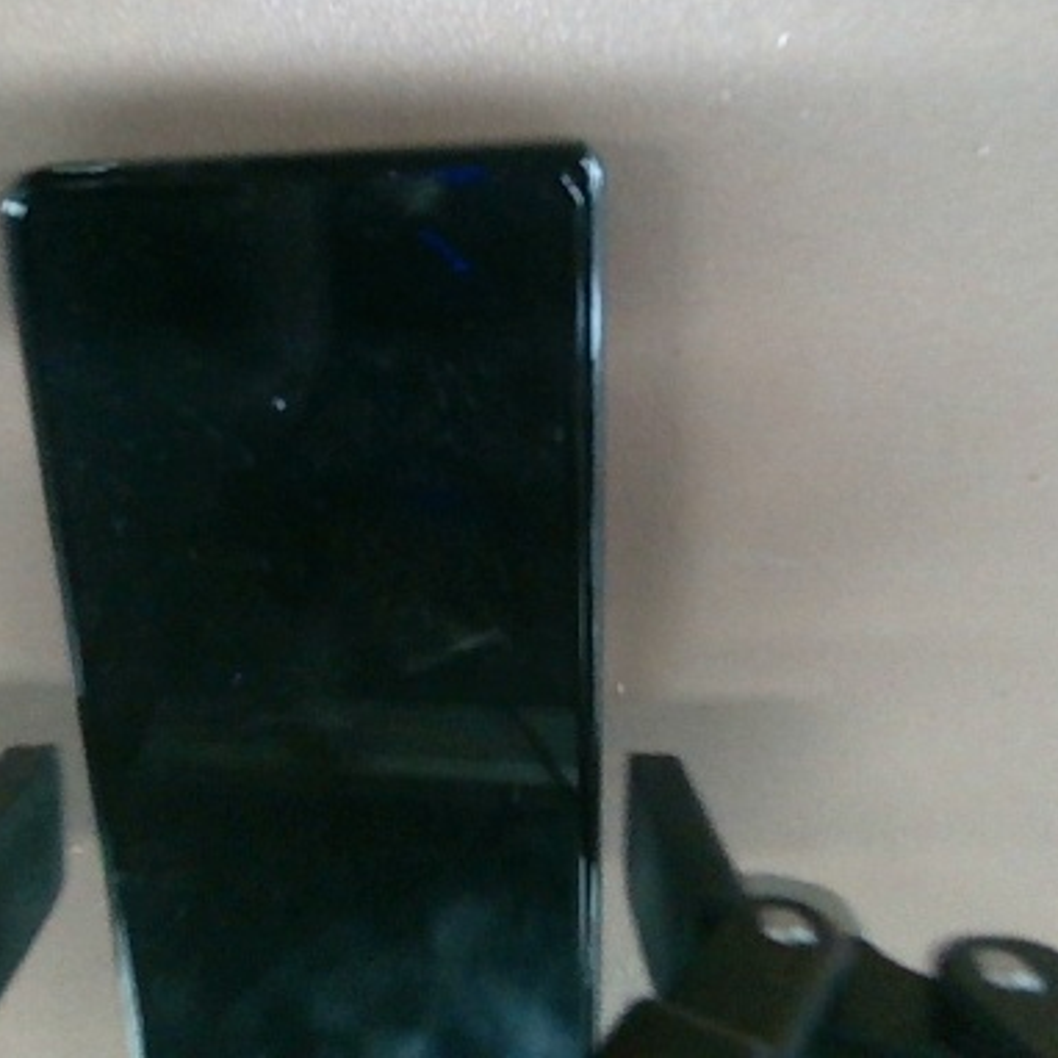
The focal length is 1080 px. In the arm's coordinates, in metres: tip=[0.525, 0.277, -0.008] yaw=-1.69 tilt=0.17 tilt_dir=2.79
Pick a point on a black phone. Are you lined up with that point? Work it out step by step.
Black phone: at (322, 560)
Spot straight below the gripper: (354, 787)
Error right in the picture ~ -0.001 m
Error up in the picture ~ 0.048 m
Picture right, in the arm's axes = (cos(yaw), sin(yaw)) = (cos(-1.69), sin(-1.69)) = (-0.119, -0.993)
Picture up, in the arm's axes = (-sin(yaw), cos(yaw)) = (0.993, -0.119)
Move = error right * picture right + error up * picture up = -0.001 * (-0.119, -0.993) + 0.048 * (0.993, -0.119) = (0.048, -0.005) m
Target = tip + move = (0.525, 0.277) + (0.048, -0.005) = (0.573, 0.272) m
Length of the move = sqrt(0.048**2 + (-0.005)**2) = 0.048 m
Lined up (within 0.02 m)? 0.048 >= 0.02, so no
